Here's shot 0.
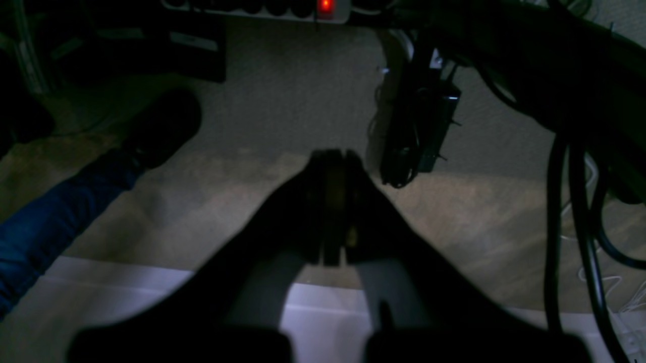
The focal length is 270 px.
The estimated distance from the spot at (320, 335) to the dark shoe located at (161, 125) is 0.97 m.
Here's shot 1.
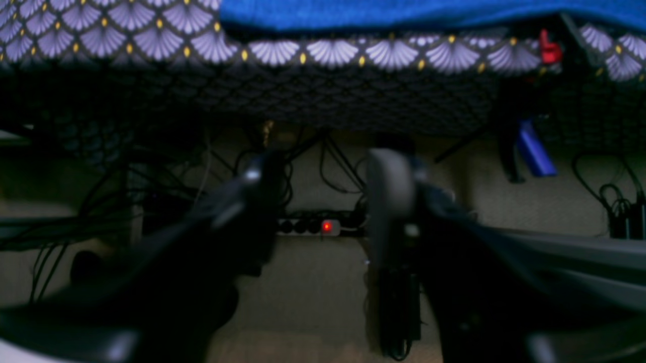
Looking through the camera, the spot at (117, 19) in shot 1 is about 0.19 m away.
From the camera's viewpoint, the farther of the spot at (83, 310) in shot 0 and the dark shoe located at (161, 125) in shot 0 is the spot at (83, 310) in shot 0.
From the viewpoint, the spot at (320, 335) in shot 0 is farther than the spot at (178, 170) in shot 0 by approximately 0.32 m.
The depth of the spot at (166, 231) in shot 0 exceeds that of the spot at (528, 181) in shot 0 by 0.15 m.
